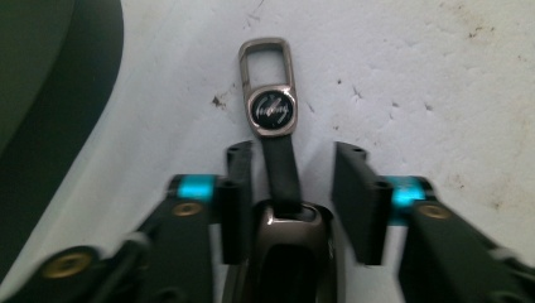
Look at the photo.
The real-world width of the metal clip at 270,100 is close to 0.8 inches.
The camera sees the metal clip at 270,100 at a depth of 4.2 inches.
